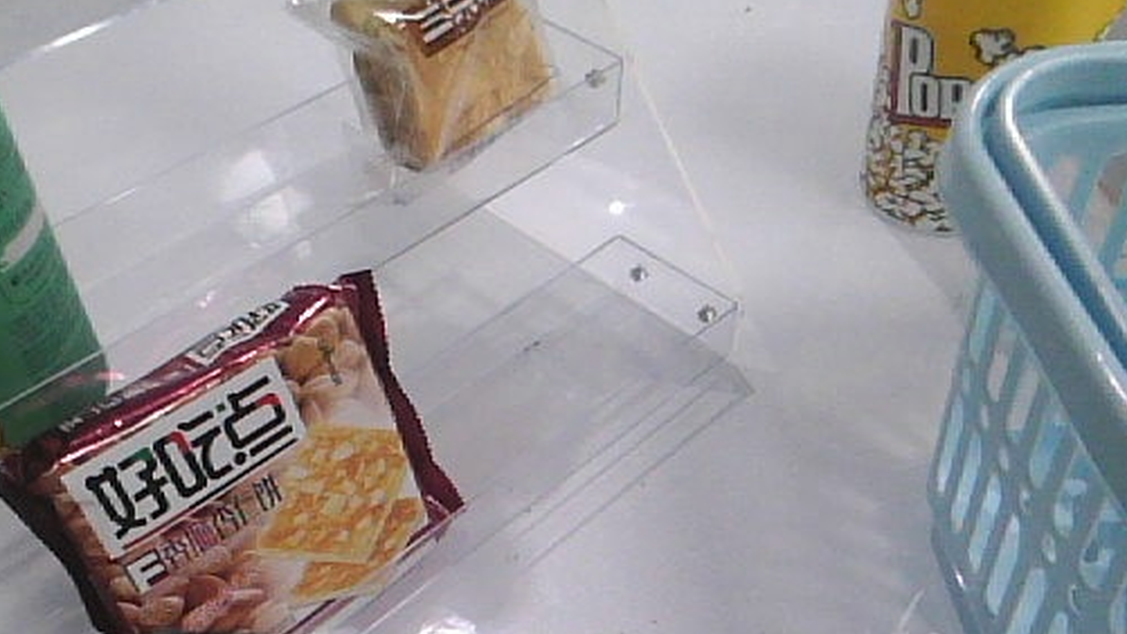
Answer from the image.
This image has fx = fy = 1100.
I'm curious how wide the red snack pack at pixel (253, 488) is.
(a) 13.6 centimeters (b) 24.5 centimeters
a

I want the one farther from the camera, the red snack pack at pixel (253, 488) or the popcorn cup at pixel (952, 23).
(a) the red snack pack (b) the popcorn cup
b

